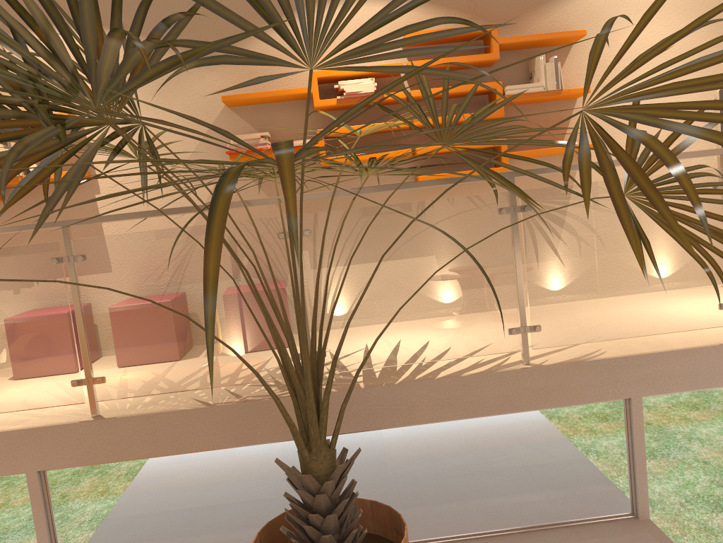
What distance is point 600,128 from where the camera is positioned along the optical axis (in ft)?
4.77

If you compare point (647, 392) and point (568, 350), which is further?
point (568, 350)

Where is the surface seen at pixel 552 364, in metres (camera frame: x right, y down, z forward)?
(0.88, 0.43, 2.89)

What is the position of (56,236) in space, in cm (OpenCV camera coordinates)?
(-202, -23, 414)

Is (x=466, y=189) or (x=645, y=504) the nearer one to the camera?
(x=645, y=504)

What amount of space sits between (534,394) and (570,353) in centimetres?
32

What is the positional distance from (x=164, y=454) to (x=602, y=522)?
208 centimetres

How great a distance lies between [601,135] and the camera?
1434 mm

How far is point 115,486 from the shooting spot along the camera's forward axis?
2877 millimetres

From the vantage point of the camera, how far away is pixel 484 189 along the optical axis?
13.9 ft

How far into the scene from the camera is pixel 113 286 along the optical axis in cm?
278

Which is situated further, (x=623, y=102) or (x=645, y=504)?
(x=645, y=504)

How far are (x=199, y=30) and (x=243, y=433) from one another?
265 cm

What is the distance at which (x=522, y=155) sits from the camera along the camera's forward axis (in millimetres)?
4018

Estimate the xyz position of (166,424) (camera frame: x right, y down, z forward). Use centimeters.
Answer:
(-88, 69, 282)

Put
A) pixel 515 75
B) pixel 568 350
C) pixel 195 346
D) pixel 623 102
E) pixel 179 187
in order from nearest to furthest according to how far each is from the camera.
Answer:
pixel 623 102 < pixel 179 187 < pixel 195 346 < pixel 568 350 < pixel 515 75

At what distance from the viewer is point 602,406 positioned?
2949mm

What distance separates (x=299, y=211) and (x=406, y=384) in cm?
175

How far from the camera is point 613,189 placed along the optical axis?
4.37ft

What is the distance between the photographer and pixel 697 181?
2.86m

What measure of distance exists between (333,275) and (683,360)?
1.67 m

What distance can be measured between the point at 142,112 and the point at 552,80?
8.69 feet

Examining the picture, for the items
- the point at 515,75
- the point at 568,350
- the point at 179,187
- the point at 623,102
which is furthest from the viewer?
the point at 515,75
